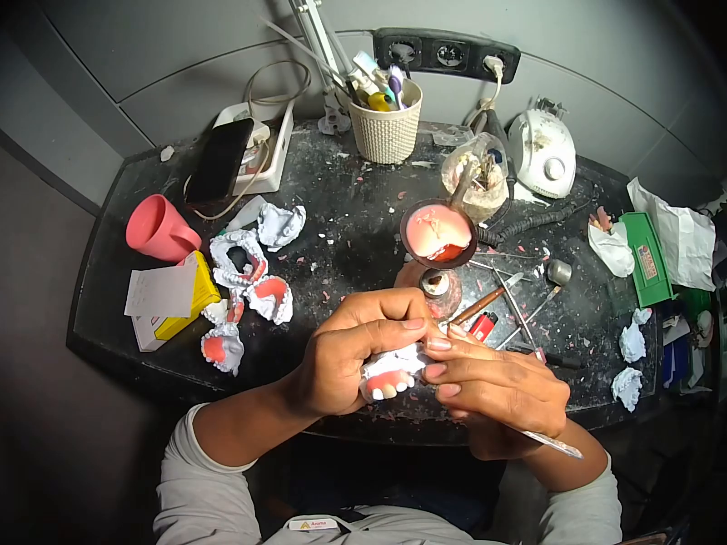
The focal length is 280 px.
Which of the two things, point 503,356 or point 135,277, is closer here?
point 503,356

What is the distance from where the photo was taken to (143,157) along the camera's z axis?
0.47m

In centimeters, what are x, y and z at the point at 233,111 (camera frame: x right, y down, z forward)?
(-22.7, -29.5, 40.2)

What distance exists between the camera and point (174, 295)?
318mm

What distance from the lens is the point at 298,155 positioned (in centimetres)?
41.7

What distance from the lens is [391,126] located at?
31.7 centimetres

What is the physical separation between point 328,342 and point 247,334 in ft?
0.69

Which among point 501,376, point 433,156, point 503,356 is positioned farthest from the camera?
point 433,156

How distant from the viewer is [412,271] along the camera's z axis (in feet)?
0.97

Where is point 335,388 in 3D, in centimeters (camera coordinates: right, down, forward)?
(-1.7, 7.3, 16.5)

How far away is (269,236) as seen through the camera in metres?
0.36

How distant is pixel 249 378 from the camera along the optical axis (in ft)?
1.10

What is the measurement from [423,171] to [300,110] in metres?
0.25

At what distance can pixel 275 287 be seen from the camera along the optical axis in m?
0.33

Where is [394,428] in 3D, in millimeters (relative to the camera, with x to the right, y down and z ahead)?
(39, 181, 289)

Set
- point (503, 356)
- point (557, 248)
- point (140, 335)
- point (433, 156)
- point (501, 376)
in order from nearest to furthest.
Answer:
1. point (501, 376)
2. point (503, 356)
3. point (140, 335)
4. point (557, 248)
5. point (433, 156)

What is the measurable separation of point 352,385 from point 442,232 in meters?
0.16

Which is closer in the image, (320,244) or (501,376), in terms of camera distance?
(501,376)

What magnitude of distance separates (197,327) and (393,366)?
0.978 ft

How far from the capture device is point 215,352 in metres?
0.30

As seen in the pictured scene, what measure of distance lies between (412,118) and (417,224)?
0.545ft

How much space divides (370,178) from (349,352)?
0.968 ft

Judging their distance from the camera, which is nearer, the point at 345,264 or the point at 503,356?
the point at 503,356
